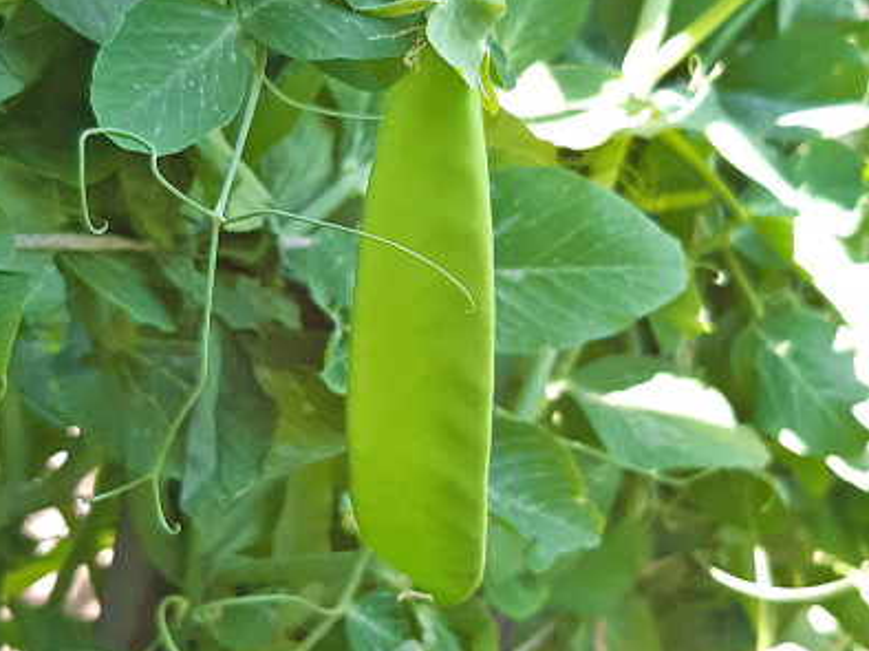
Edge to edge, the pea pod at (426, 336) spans 2.1 cm.
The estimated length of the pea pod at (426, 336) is 8.0 cm.
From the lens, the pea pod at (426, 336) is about 26.9 cm away.
